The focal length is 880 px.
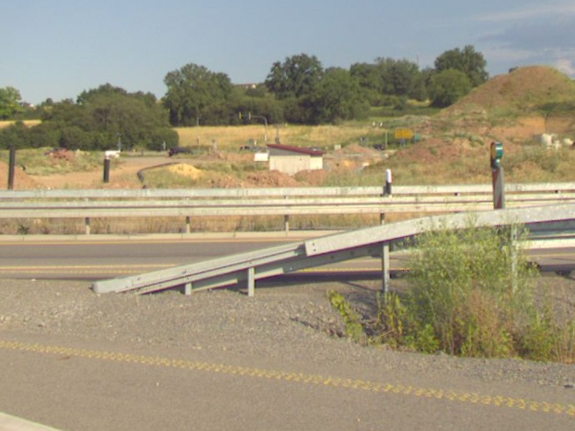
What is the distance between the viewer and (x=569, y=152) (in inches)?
1754

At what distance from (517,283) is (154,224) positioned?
40.8ft

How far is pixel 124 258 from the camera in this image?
13.7m

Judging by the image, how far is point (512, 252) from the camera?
797 centimetres

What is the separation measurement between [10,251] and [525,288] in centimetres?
925

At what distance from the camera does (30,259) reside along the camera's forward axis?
13.4m

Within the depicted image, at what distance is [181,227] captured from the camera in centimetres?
1951

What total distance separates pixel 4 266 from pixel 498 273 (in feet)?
22.6

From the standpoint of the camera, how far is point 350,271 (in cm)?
1082

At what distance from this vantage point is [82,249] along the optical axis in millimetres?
15304

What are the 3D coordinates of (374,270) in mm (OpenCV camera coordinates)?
(1044, 640, 11008)

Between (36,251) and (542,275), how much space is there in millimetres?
9170

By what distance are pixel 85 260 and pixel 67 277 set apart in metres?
2.29

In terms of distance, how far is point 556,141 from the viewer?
44.5 m

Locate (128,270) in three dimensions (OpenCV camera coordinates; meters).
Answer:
(-2.04, 0.68, 11.29)

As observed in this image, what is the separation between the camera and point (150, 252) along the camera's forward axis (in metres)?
14.5

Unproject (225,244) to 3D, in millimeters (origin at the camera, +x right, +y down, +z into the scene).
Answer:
(-1143, 496, 16108)
